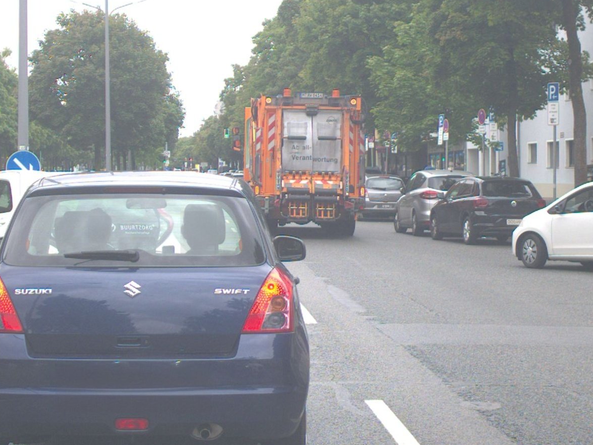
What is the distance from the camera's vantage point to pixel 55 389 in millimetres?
7843

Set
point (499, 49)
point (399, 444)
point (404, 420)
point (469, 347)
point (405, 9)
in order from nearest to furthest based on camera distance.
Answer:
point (399, 444) < point (404, 420) < point (469, 347) < point (499, 49) < point (405, 9)

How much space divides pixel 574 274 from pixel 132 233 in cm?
1910

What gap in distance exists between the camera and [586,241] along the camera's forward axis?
89.2 ft

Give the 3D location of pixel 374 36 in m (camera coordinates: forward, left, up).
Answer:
(67.34, -3.05, 7.19)

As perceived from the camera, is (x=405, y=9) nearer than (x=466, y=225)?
No

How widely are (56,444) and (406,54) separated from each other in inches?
1968

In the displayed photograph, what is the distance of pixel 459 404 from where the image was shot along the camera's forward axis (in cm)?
1154

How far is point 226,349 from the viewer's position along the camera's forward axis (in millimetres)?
7943

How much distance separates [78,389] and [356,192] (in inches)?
1193

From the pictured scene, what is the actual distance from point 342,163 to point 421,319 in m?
20.2

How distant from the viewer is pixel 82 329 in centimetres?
785

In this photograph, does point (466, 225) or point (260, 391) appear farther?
point (466, 225)

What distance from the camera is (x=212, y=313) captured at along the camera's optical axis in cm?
789

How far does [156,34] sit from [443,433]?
70513 mm

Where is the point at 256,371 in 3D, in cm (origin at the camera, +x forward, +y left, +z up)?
(787, 18, -68)

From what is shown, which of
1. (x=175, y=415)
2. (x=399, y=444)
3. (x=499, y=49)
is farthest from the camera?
(x=499, y=49)

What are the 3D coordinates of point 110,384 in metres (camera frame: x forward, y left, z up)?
(7.85, 0.85, -0.73)

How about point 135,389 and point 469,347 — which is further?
point 469,347

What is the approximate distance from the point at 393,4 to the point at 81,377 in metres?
54.5

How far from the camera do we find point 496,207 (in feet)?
118

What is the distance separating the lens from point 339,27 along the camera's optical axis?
206 feet

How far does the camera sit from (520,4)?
3927 centimetres
